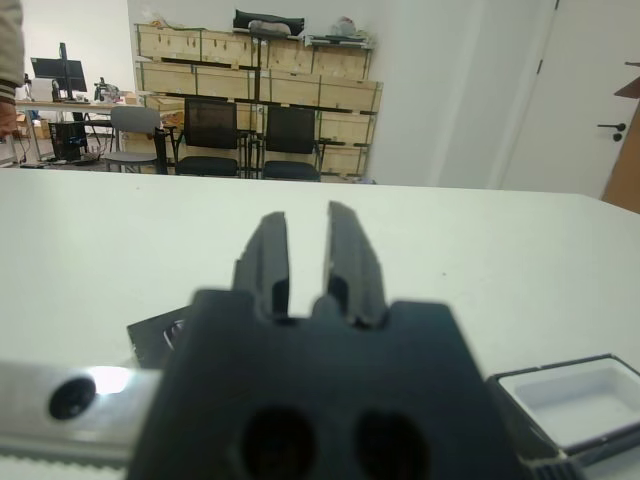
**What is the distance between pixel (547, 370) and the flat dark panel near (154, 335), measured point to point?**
It comes to 256 millimeters.

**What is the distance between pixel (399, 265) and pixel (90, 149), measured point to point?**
It comes to 3690 millimeters.

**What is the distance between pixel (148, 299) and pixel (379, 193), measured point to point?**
It comes to 494 millimeters.

